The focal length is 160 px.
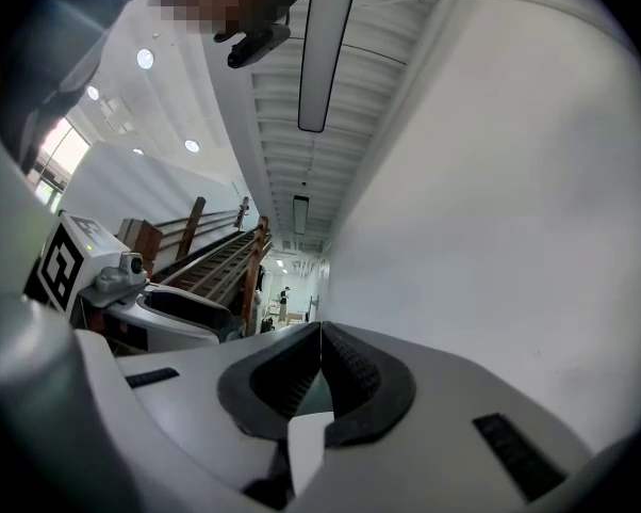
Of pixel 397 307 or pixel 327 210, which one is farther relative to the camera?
pixel 327 210

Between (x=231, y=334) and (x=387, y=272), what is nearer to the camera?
(x=387, y=272)

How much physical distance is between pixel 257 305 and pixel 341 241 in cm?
204.3

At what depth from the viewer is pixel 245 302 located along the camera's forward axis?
244.1cm

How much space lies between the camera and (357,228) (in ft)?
4.99

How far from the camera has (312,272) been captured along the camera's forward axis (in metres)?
3.70

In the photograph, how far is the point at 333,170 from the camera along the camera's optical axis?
1751 millimetres

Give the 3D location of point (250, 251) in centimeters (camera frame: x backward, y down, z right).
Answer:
(-252.7, -8.0, -114.2)

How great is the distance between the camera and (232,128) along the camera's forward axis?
1051 mm

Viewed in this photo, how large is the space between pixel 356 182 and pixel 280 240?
2457mm

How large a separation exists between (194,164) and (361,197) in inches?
126.20

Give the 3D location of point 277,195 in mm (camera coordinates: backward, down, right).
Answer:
(-2400, -954, -684)

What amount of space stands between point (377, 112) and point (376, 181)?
61.9 centimetres

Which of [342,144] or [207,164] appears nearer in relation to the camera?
[342,144]

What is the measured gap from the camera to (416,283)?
614 millimetres

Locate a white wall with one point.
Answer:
(514, 213)

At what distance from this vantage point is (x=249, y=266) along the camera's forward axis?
253.3 centimetres

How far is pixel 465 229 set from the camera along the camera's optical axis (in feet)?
1.28
